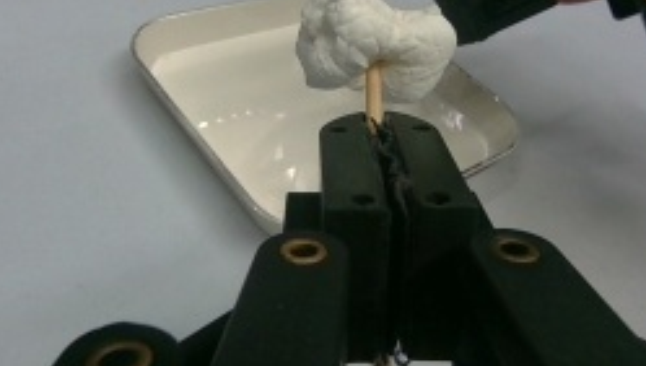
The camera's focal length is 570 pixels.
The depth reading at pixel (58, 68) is 261 mm.
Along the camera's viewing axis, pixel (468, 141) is 284 mm out.
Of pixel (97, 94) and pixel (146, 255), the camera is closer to pixel (146, 255).
